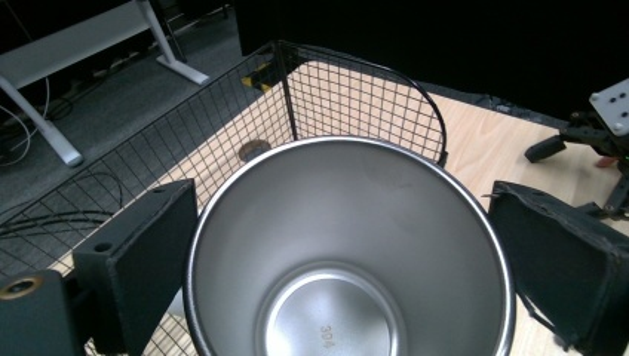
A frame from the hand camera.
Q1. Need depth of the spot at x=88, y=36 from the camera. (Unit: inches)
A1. 65.0 inches

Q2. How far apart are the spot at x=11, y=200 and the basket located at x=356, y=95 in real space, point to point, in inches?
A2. 63.8 inches

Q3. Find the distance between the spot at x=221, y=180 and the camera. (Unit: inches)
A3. 17.7 inches

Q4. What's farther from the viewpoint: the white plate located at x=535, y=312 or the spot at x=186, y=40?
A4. Not found

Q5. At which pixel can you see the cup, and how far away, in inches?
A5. x=349, y=245, 4.4 inches

